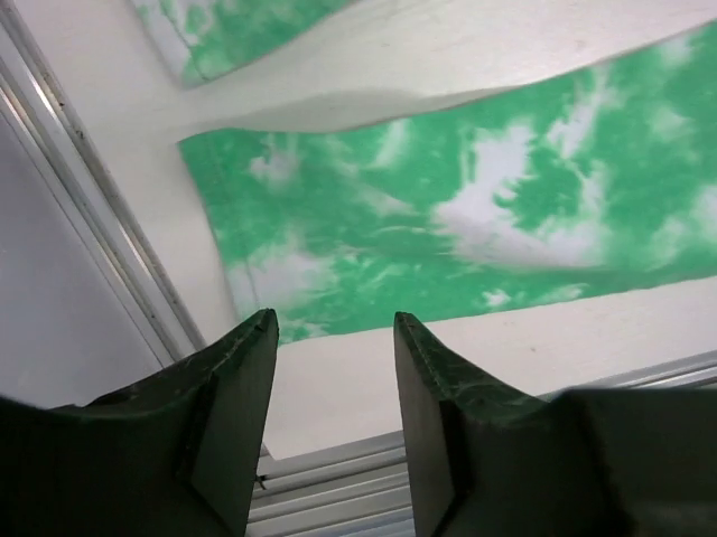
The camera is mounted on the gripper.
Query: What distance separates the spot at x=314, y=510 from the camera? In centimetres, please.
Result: 38.3 centimetres.
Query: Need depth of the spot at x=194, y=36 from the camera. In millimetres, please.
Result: Approximately 212 millimetres.
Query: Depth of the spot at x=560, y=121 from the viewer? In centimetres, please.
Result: That's 23.7 centimetres.
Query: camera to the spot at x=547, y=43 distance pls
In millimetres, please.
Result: Close to 219 millimetres.
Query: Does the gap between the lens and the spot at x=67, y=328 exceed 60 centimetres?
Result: No.
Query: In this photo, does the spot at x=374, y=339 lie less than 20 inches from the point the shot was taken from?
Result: Yes.
